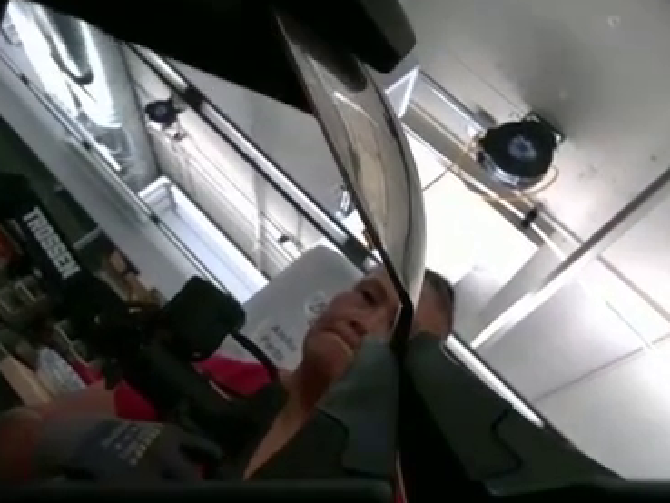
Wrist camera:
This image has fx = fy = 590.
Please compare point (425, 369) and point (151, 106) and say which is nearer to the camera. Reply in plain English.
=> Looking at point (425, 369) and point (151, 106), what sits nearer the lens is point (425, 369).
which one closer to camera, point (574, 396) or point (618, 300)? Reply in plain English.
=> Measured from the camera, the closer of point (574, 396) and point (618, 300) is point (618, 300).
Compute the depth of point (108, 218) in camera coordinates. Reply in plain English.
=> The range from the camera to point (108, 218) is 511 cm.
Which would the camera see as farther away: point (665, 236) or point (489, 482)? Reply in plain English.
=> For point (665, 236) versus point (489, 482), the deeper object is point (665, 236).
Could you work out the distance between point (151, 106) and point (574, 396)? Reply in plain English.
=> Measured in 3D, the distance from point (151, 106) to point (574, 396) is 369 cm.
